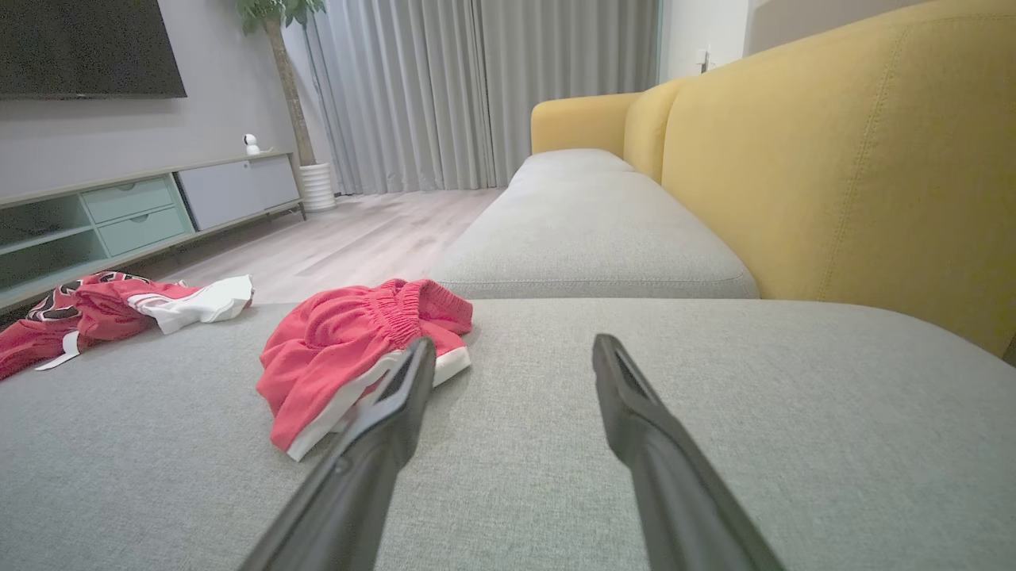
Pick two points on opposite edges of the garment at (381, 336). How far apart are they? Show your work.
Real size ≈ 16.5 cm
Endpoints: (267, 399), (456, 296)
Size in the image = √((456 - 267)² + (399 - 296)²) = 215 px
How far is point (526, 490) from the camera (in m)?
0.214
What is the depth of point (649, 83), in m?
3.174
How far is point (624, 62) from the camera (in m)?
3.134
